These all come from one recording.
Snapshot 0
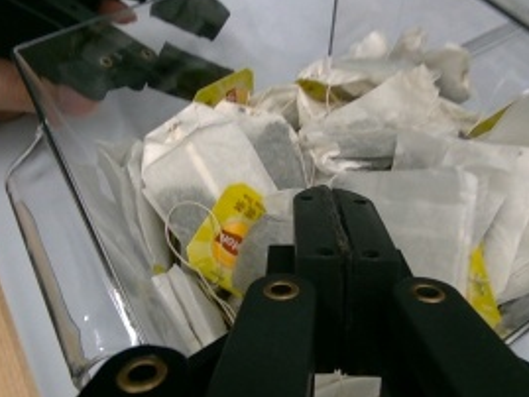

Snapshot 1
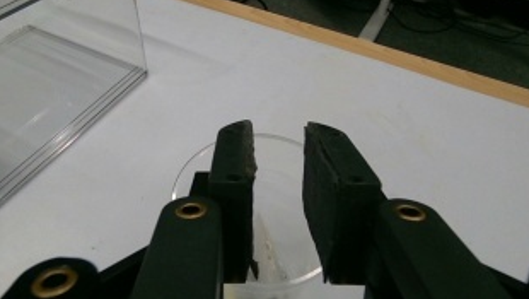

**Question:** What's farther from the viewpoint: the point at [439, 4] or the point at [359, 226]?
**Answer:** The farther one is the point at [439, 4].

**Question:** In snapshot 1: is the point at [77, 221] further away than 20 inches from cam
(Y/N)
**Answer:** N.

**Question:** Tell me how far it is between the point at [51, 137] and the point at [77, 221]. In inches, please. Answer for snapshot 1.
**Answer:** That's roughly 3 inches.

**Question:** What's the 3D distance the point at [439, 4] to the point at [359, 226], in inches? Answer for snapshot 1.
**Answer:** Somewhere around 84 inches.

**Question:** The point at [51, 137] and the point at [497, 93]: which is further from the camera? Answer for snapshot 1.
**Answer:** My answer is the point at [497, 93].

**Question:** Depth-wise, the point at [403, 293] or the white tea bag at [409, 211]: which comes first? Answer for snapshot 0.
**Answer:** The point at [403, 293] is closer to the camera.

